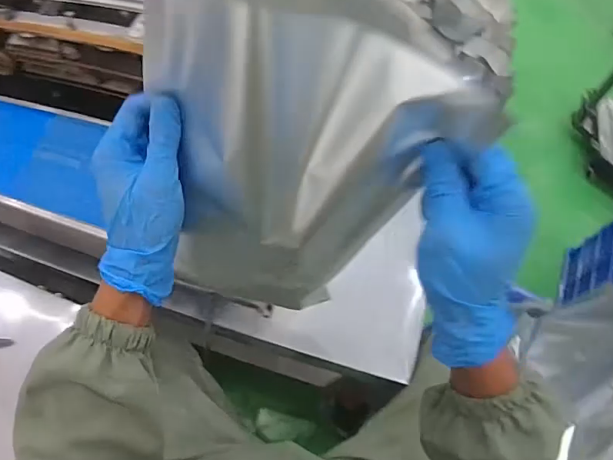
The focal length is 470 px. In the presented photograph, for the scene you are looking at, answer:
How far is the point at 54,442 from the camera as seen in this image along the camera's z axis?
0.280 m

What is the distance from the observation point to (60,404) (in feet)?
0.942

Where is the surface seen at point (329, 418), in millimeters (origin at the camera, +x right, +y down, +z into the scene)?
(62, 420, 1007)

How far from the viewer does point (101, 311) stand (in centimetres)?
29.5

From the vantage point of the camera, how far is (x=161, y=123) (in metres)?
0.281

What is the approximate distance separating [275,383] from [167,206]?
850 millimetres

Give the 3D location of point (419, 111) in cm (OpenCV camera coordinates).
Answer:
(6.2, -6.3, 24.5)

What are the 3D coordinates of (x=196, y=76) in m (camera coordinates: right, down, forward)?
(-0.057, -0.085, 0.245)

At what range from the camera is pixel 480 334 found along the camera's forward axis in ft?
0.892

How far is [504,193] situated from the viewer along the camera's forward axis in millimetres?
256

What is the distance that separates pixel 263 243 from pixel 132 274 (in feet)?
0.295

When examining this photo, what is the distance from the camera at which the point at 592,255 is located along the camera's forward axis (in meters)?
1.188

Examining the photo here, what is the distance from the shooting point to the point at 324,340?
612mm

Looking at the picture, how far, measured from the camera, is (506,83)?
954 millimetres
